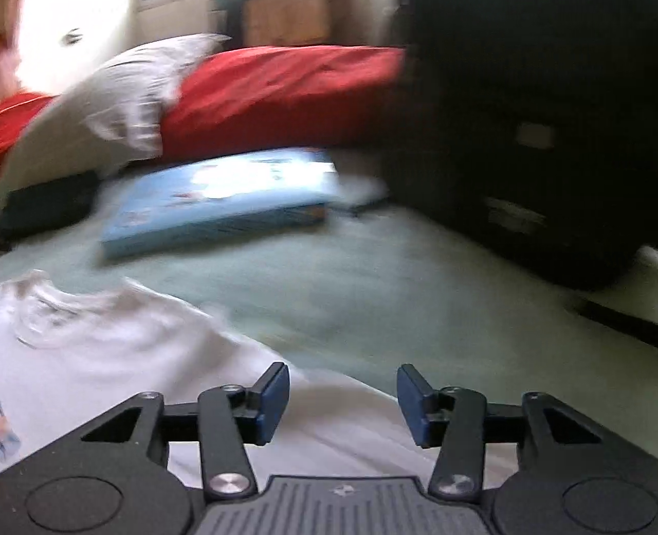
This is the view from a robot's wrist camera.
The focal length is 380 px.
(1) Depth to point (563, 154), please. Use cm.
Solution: 25.9
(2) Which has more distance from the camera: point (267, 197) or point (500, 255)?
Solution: point (267, 197)
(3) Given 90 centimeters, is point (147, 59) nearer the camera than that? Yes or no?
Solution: Yes
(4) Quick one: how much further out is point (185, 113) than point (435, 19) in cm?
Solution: 29.0
